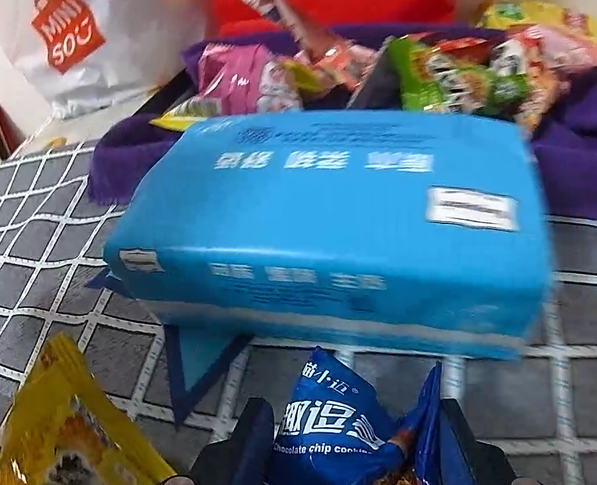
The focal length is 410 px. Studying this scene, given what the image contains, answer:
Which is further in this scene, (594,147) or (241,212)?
(594,147)

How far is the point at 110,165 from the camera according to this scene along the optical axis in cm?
24.2

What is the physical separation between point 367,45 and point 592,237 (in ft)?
0.84

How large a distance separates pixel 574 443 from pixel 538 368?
0.109 feet

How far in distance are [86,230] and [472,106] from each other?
0.826 ft

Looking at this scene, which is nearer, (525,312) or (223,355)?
(525,312)

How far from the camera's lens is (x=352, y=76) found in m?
0.27

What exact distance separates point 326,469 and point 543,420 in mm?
84

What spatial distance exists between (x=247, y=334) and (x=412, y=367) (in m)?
0.07

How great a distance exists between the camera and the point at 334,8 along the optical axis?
33.4 centimetres

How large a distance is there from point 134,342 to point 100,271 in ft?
0.21

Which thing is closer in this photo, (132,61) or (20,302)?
(20,302)

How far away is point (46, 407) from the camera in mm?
102

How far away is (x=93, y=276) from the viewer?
8.58 inches

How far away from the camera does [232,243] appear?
127mm

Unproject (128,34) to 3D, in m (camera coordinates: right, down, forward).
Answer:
(-0.178, -0.217, 0.357)

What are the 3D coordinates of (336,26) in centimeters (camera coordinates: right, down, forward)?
(2.8, -20.0, 33.9)

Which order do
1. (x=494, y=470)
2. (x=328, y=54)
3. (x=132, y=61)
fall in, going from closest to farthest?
(x=494, y=470)
(x=328, y=54)
(x=132, y=61)

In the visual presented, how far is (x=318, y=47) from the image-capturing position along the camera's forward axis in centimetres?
26.4

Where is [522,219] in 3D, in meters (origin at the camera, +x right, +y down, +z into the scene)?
(0.066, -0.009, 0.110)

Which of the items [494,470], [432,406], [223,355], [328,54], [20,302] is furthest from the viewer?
[328,54]

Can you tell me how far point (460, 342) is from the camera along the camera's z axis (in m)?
0.13

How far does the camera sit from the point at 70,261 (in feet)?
0.76
